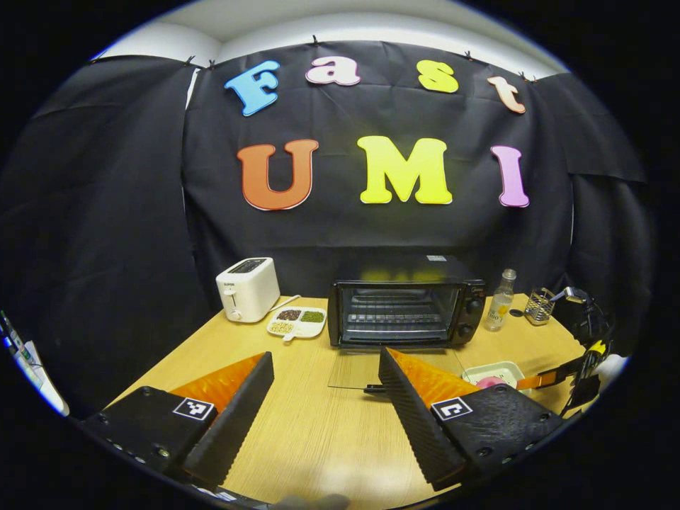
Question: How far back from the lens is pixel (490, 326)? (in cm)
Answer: ~47.6cm

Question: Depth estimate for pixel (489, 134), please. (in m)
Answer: ~0.632m

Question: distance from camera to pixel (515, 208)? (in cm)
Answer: ~68.6cm

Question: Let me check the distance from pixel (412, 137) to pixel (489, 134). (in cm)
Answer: ~35.5cm

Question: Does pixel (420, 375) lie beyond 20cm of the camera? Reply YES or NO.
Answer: NO

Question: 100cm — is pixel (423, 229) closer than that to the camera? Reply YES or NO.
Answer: YES

